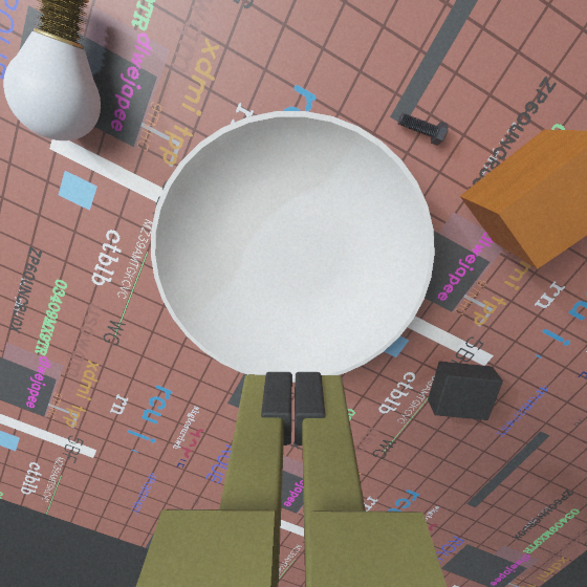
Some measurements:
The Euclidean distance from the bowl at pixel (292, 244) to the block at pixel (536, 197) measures 15.6 cm.
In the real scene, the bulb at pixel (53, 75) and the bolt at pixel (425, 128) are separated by 22.2 cm, point to point.
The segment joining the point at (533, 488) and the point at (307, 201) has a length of 36.7 cm.
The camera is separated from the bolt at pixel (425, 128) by 25.3 cm.
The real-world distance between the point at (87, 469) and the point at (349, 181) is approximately 37.7 cm.
